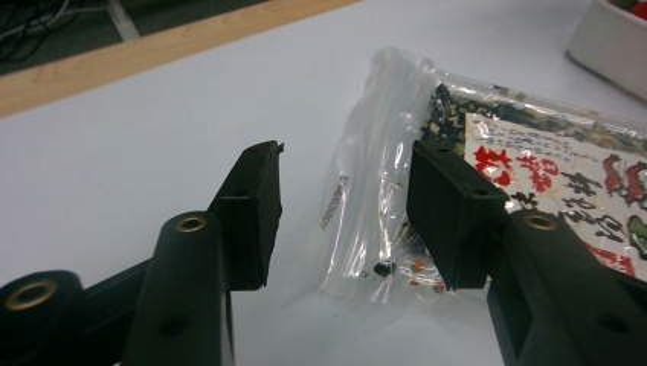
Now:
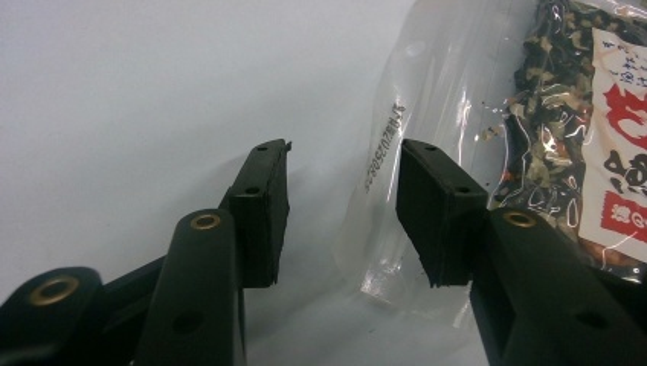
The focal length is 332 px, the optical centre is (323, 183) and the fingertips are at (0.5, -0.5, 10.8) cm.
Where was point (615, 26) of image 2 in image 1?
[482, 109]
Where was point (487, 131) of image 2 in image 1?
[396, 185]
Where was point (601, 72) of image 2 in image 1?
[472, 140]
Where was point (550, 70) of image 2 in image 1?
[436, 143]
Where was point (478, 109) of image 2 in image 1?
[391, 172]
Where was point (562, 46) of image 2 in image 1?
[446, 126]
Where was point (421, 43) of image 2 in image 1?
[357, 135]
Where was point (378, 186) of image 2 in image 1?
[332, 227]
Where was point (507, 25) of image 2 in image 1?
[409, 118]
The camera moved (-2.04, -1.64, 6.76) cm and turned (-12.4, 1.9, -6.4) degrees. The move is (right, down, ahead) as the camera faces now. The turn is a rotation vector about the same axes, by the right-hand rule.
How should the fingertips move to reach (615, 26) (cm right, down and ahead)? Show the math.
Match in image 1: (482, 109)
Lens distortion: small
Without the rotation = (482, 109) rotated by (12.4, -1.9, 6.4) degrees = (491, 50)
Parallax in x = 491 − 615 = -124 px
Pixels from centre = 491 − 323 = 168 px
Depth = (focal length × move right − pixels from centre × move ahead) ÷ parallax = (332 × (-2.04) − 168 × 6.76) ÷ (-124) = (-677.28 − 1135.68) ÷ (-124) = -1812.96 ÷ (-124) = 14.6 cm
Right of the camera = (x − centre x) × depth ÷ focal length = (615 − 323) × 14.6 ÷ 332 = 12.8 cm
Down from the camera = (y − centre y) × depth ÷ focal length = (26 − 183) × 14.6 ÷ 332 = -6.9 cm
From the fingertips = (right, down, depth) − fingertips = (12.8, -6.9, 14.6) − (0.5, -0.5, 10.8) = (12.3, -6.4, 3.8) cm
If I closed now, would that point be between the fingertips? no
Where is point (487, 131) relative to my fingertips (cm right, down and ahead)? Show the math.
Match in image 1: (396, 185)
Lens distortion: small
Without the rotation = (396, 185) rotated by (12.4, -1.9, 6.4) degrees = (389, 120)
Parallax in x = 389 − 487 = -98 px
Pixels from centre = 389 − 323 = 66 px
Depth = (focal length × move right − pixels from centre × move ahead) ÷ parallax = (332 × (-2.04) − 66 × 6.76) ÷ (-98) = (-677.28 − 446.16) ÷ (-98) = -1123.44 ÷ (-98) = 11.5 cm
Right of the camera = (x − centre x) × depth ÷ focal length = (487 − 323) × 11.5 ÷ 332 = 5.7 cm
Down from the camera = (y − centre y) × depth ÷ focal length = (131 − 183) × 11.5 ÷ 332 = -1.8 cm
From the fingertips = (right, down, depth) − fingertips = (5.7, -1.8, 11.5) − (0.5, -0.5, 10.8) = (5.2, -1.3, 0.7) cm
If I closed now, would that point be between the fingertips? no
